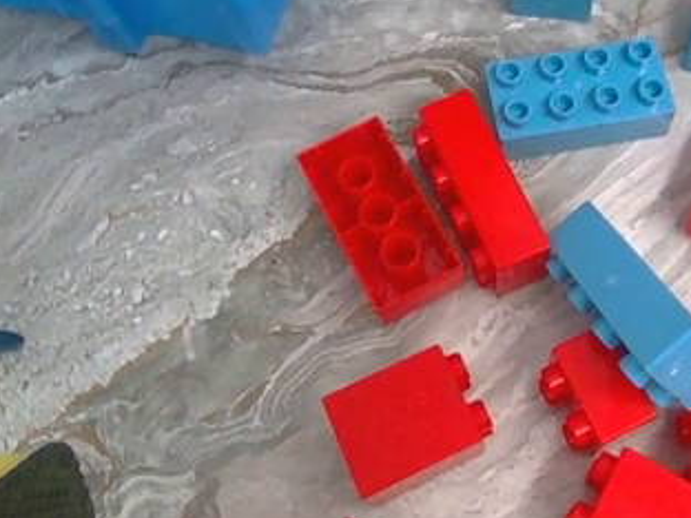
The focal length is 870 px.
Question: Tell me how far into the scene pixel (481,368) sits, measured from the camera. Roughly is fine.
Answer: Roughly 11 inches.

Question: What's the range from the camera to pixel (74,9)? Roughly is fine.
Answer: Roughly 13 inches.

Question: distance camera pixel (526,206)
Roughly is fine.
Answer: Roughly 11 inches.

Question: What distance is pixel (370,432) from the camera at? Roughly is fine.
Answer: Roughly 10 inches.

Question: I'd like the distance from the camera to pixel (450,23). Roughly is fine.
Answer: Roughly 13 inches.

Question: Compute the depth of pixel (238,508) in camera coordinates. Roughly is fine.
Answer: Roughly 11 inches.

Question: How much distance separates the camera from pixel (326,171)? Roughly is fine.
Answer: Roughly 12 inches.

